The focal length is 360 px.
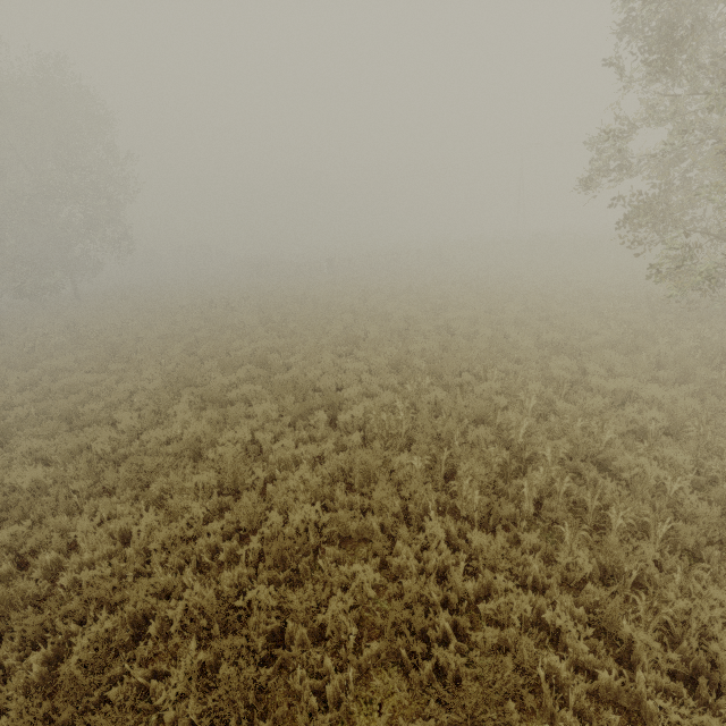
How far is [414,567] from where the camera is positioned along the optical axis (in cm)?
482

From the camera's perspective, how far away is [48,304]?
30.4 metres

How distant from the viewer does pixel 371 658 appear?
4035 mm

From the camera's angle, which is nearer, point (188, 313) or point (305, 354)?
point (305, 354)

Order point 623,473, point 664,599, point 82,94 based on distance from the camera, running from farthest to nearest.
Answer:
point 82,94 > point 623,473 > point 664,599

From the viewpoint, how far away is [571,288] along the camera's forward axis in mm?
18516

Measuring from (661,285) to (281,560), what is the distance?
68.3 ft

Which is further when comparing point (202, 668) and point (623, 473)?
point (623, 473)

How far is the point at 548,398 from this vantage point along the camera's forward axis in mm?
8648

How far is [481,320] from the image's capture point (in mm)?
14961

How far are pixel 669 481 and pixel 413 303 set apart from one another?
46.6 ft

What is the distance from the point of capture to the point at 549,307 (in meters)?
15.8

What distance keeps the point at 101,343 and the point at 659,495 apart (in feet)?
66.3

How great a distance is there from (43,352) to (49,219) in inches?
641

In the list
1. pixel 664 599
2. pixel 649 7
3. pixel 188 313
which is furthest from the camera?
pixel 188 313

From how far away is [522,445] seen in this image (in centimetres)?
666

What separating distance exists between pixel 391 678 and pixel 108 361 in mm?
15799

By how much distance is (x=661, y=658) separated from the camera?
3904 millimetres

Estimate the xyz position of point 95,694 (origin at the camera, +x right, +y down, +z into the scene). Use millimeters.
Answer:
(-2829, 3513, 3844)

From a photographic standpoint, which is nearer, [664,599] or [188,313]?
[664,599]

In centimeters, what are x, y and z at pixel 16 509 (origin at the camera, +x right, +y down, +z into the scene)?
(-605, 256, 633)

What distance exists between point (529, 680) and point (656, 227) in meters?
11.7
